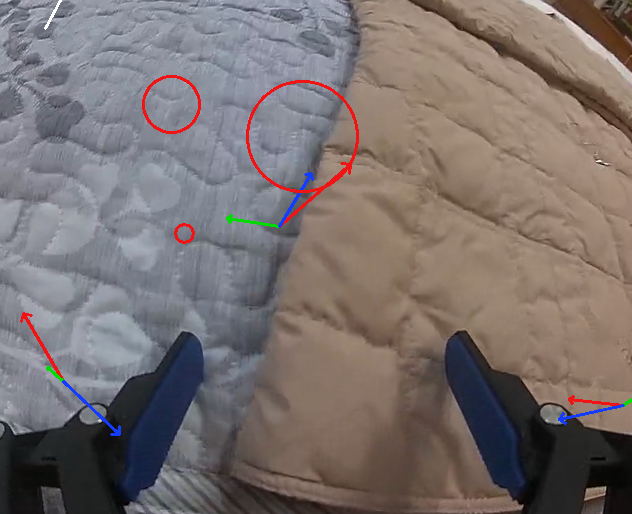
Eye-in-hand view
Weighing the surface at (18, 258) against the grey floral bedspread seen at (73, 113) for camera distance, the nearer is the surface at (18, 258).
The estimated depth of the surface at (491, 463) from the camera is 7.2 centimeters.
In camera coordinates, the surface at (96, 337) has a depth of 9.9 centimeters.
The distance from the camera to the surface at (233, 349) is 11.3 centimeters.
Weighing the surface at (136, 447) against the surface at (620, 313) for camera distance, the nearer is the surface at (136, 447).
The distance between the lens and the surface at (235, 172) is 13.6 centimeters.
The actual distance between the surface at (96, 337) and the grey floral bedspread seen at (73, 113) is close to 9.3 centimeters.
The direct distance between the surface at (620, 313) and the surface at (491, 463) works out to 14.0 centimeters.
